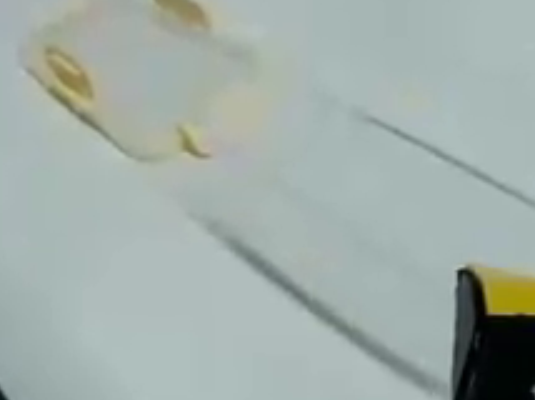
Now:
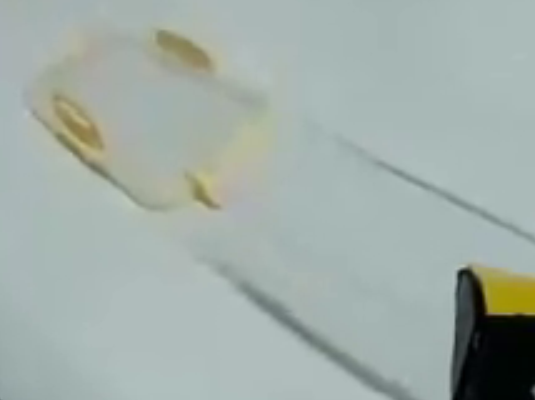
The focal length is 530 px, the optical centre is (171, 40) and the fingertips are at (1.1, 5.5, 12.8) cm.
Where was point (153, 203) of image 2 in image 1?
[142, 155]
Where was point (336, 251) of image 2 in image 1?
[328, 206]
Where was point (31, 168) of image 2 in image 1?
[22, 121]
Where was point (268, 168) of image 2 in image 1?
[262, 122]
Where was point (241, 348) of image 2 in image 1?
[227, 305]
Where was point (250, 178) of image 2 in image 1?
[243, 131]
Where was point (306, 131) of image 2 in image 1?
[303, 90]
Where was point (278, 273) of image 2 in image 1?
[269, 228]
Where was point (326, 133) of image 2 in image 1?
[322, 93]
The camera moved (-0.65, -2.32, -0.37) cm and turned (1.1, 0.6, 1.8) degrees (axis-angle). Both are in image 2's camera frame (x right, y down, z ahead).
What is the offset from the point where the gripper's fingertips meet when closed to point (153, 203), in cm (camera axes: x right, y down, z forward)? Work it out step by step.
Same point in image 1: (142, 155)
Lens distortion: too large to triangulate
Depth: about 29.8 cm
Right of the camera: about -1.0 cm
Down from the camera: about 9.5 cm
From the fingertips = (right, down, depth) - fingertips = (-1.0, 9.5, 29.8) - (1.1, 5.5, 12.8) = (-2.1, 4.0, 17.0) cm
Would the fingertips close on that exact spot? no
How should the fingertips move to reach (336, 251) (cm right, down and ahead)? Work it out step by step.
Same point in image 1: (328, 206)
Lens distortion: too large to triangulate
Depth: about 24.4 cm
Right of the camera: about 8.3 cm
Down from the camera: about 10.6 cm
From the fingertips = (right, down, depth) - fingertips = (8.3, 10.6, 24.4) - (1.1, 5.5, 12.8) = (7.2, 5.1, 11.6) cm
Would the fingertips close on that exact spot? no
